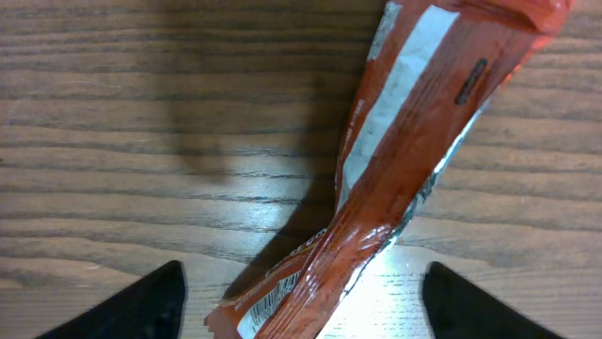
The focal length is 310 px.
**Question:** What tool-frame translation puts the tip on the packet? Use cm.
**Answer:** Right by 4.3cm, then up by 6.6cm, then forward by 2.1cm.

